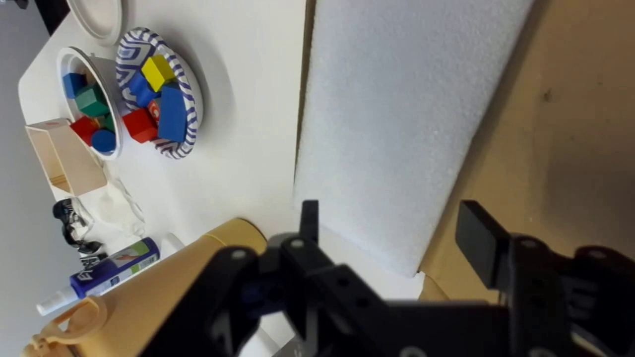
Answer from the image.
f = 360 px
Q1. Point to a white sheet, then give the depth in millimeters. If it isn't there, say "unknown".
A1. 392,114, 244 mm

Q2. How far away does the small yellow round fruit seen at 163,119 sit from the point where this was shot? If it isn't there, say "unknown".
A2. unknown

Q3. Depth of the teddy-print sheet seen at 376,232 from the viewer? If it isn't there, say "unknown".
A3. unknown

Q4. Pick the nearer of pixel 574,286 and pixel 497,168.
A4. pixel 574,286

